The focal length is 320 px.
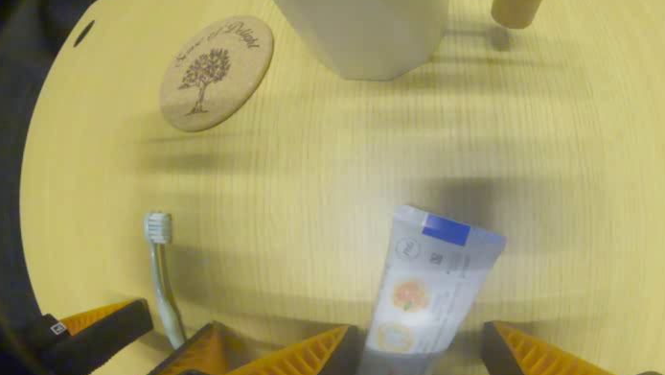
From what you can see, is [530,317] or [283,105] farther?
[283,105]

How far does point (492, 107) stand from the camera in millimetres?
133

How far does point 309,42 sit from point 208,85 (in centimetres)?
8.7

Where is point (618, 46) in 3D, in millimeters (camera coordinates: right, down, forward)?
(174, -111, 111)

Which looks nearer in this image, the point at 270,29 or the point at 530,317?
the point at 530,317

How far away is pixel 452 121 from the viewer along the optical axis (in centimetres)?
13.8

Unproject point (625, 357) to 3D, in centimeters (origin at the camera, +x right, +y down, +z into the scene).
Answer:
(16.1, 12.1, 8.9)

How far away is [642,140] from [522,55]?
9.3cm

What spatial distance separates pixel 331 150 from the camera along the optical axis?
15.3 centimetres

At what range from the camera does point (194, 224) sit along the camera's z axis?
6.75 inches

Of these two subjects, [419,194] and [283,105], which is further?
[283,105]

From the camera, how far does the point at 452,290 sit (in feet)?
0.363

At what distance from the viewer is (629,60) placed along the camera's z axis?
10.8cm

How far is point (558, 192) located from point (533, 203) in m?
0.016

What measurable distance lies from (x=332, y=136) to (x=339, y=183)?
0.027 m

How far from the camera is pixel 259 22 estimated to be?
17.7cm

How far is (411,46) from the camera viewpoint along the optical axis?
0.124m

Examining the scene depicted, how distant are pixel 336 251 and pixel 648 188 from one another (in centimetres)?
17.8

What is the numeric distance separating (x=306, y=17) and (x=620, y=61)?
18.7 cm

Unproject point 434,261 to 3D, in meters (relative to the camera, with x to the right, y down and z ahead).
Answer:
(0.039, 0.033, 0.112)

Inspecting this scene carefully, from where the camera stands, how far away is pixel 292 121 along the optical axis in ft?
0.529
